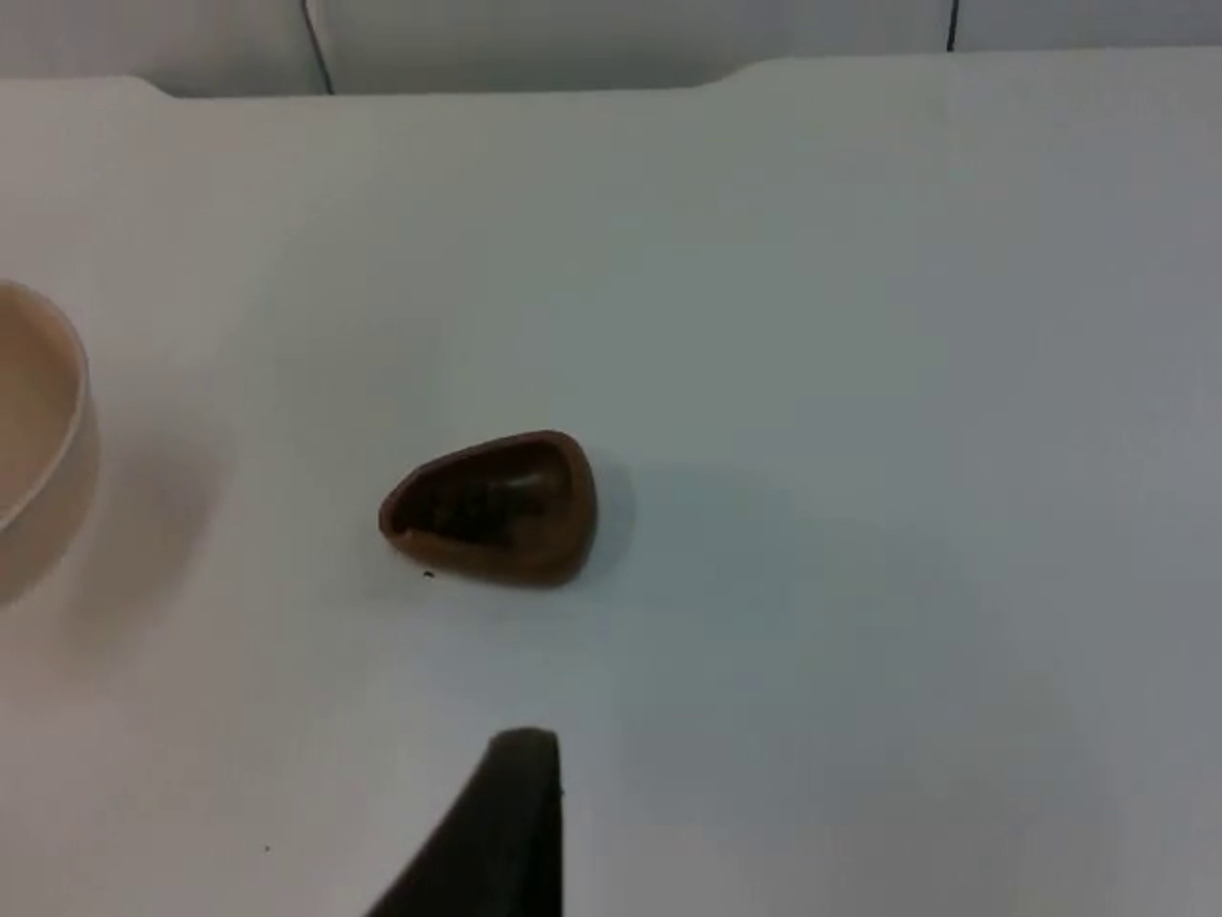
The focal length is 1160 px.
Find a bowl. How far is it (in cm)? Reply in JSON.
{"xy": [48, 428], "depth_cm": 47.0}
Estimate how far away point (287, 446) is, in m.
0.56
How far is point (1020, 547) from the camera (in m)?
0.48
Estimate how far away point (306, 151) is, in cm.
71.5
